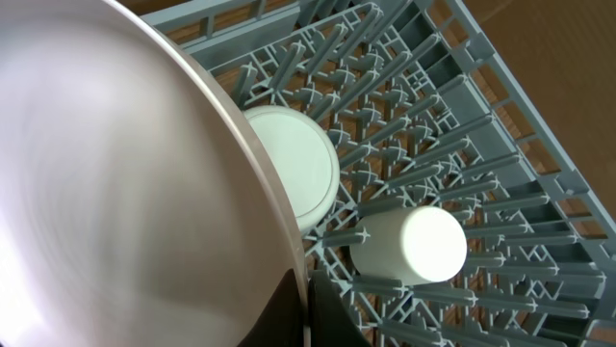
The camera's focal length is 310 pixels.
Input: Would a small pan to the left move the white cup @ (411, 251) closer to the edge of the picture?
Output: yes
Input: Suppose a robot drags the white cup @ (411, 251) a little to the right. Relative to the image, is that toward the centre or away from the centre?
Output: away from the centre
